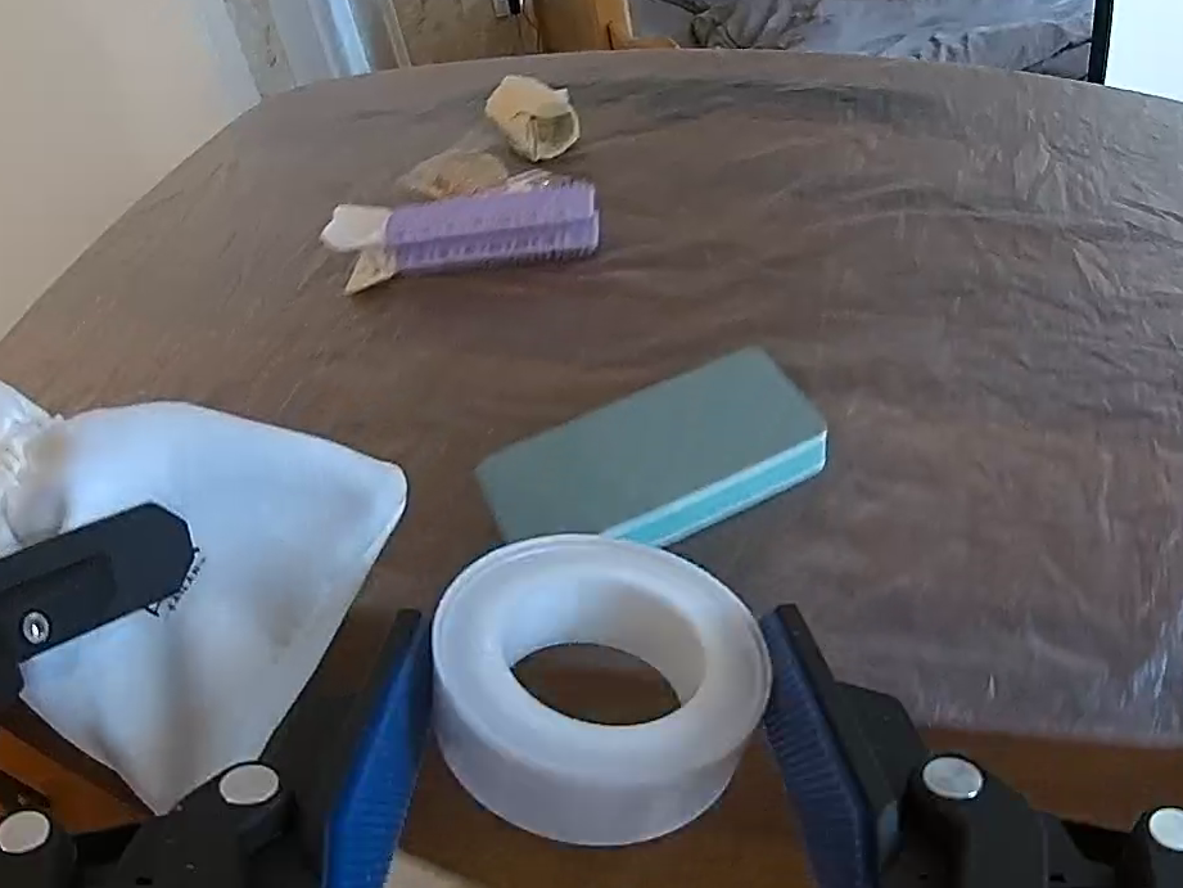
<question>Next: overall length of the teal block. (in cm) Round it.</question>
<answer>9</answer>
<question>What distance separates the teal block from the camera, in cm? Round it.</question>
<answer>21</answer>
